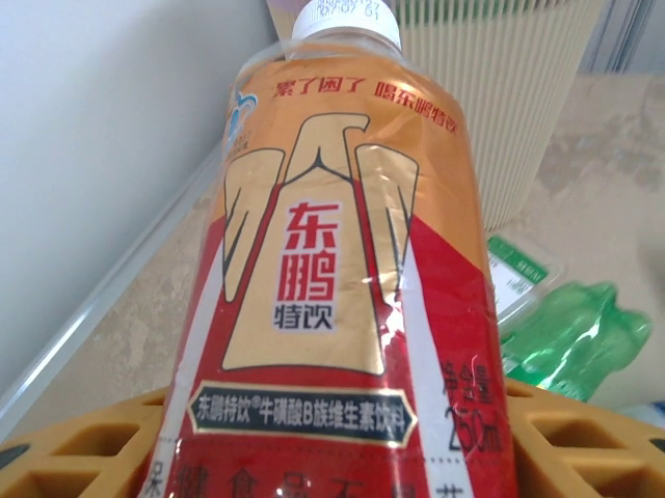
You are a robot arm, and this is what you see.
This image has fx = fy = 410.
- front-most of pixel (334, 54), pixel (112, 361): Pixel (334, 54)
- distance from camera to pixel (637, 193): 0.383 metres
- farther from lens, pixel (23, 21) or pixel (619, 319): Pixel (23, 21)
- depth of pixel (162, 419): 0.060 metres
